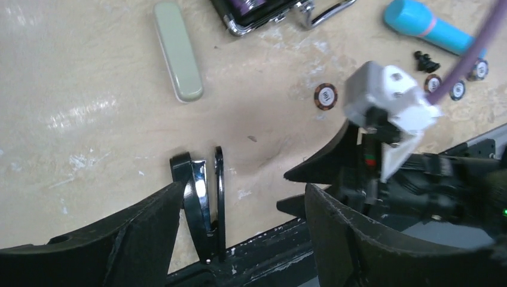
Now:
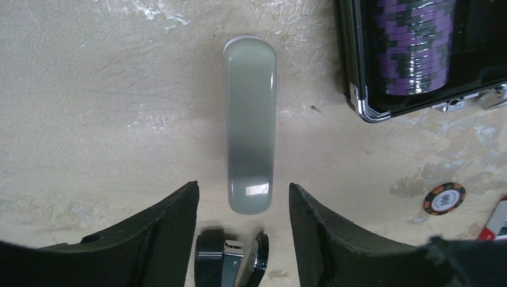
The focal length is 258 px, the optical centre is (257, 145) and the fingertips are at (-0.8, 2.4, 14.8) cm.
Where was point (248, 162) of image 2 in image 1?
[181, 64]
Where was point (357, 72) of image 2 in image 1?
[223, 8]
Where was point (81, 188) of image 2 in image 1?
[77, 137]
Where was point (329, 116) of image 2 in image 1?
[227, 51]
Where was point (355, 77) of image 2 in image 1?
[223, 11]
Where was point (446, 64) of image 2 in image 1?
out of view
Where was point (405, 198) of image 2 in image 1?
[301, 101]
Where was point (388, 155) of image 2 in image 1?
[274, 71]
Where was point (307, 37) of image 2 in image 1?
[197, 7]
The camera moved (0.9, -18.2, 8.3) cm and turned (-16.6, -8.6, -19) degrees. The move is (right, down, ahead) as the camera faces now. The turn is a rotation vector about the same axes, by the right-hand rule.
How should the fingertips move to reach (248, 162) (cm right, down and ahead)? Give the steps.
In image 1: (181, 64)
Lens distortion: small
Without the rotation = (181, 64) rotated by (16.6, 8.6, 19) degrees = (260, -42)
Parallax in y = -42 - 162 = -204 px
Pixels from centre = -42 - 145 = -187 px
Depth = (focal length * move down - pixels from centre * move ahead) / parallax = (258 * (-18.2) - (-187) * 8.3) / (-204) = (-4695.6 - (-1552.1)) / (-204) = -3143.5 / (-204) = 15.4 cm
Right of the camera = (x - centre x) * depth / focal length = (248 - 257) * 15.4 / 258 = -0.5 cm
Down from the camera = (y - centre y) * depth / focal length = (162 - 145) * 15.4 / 258 = 1.0 cm
From the fingertips = (right, down, depth) - fingertips = (-0.5, 1.0, 15.4) - (-0.8, 2.4, 14.8) = (0.3, -1.4, 0.6) cm
Between the fingers? maybe
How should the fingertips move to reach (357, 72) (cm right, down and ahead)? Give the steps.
In image 1: (223, 8)
Lens distortion: small
Without the rotation = (223, 8) rotated by (16.6, 8.6, 19) degrees = (330, -107)
Parallax in y = -107 - 72 = -179 px
Pixels from centre = -107 - 145 = -252 px
Depth = (focal length * move down - pixels from centre * move ahead) / parallax = (258 * (-18.2) - (-252) * 8.3) / (-179) = (-4695.6 - (-2091.6)) / (-179) = -2604 / (-179) = 14.5 cm
Right of the camera = (x - centre x) * depth / focal length = (357 - 257) * 14.5 / 258 = 5.6 cm
Down from the camera = (y - centre y) * depth / focal length = (72 - 145) * 14.5 / 258 = -4.1 cm
From the fingertips = (right, down, depth) - fingertips = (5.6, -4.1, 14.5) - (-0.8, 2.4, 14.8) = (6.4, -6.5, -0.3) cm
Between the fingers? no
